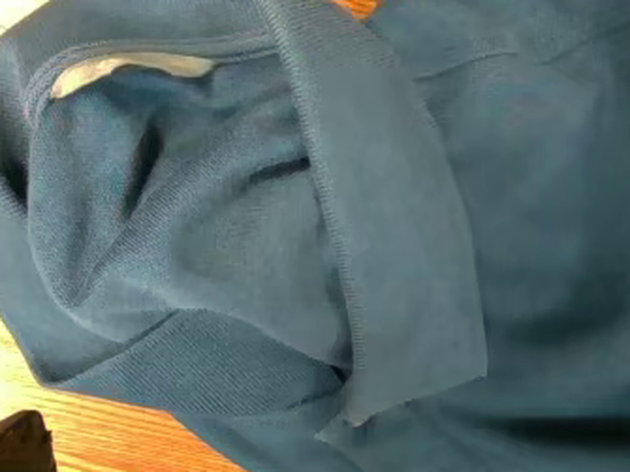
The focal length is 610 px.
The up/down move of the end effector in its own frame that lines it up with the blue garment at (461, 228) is 2.5 cm down.
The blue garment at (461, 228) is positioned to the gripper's right.
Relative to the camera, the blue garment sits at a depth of 22.1 cm.
